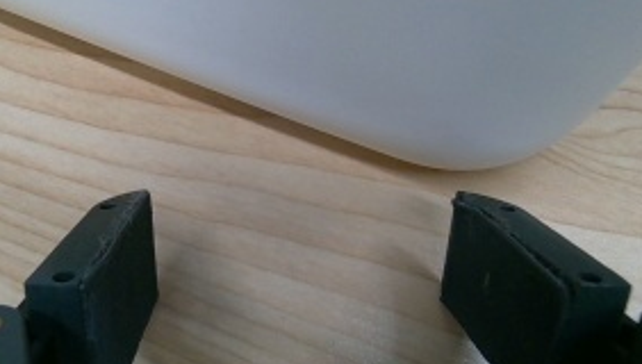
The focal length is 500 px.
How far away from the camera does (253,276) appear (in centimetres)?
10.5

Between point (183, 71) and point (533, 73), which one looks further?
point (183, 71)

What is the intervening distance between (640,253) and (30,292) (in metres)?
0.12

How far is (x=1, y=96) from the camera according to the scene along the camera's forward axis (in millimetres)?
123

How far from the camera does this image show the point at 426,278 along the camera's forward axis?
109 millimetres

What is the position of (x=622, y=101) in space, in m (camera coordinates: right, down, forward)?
(0.080, -0.021, 0.144)

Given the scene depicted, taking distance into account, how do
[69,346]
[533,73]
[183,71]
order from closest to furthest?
[69,346]
[533,73]
[183,71]

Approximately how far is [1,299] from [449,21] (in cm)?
10.1

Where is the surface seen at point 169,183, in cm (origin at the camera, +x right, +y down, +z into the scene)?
(-3.6, 0.0, 11.5)

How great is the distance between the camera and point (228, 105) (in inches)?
5.08

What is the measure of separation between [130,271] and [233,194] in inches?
1.66

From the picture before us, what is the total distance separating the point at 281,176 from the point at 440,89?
0.04 metres

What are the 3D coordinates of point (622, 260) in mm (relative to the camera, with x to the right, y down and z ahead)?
(66, 18, 117)

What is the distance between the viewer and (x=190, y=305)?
0.10m

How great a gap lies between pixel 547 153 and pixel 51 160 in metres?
0.12

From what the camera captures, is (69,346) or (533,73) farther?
(533,73)

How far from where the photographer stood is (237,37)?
0.10 m

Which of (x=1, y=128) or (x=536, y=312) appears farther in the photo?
(x=1, y=128)

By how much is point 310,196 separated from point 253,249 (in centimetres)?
1.9

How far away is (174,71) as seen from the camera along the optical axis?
0.12 m

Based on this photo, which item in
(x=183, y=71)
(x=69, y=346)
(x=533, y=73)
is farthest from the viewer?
(x=183, y=71)

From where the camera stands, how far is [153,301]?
9.7 centimetres

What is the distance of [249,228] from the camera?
111 mm
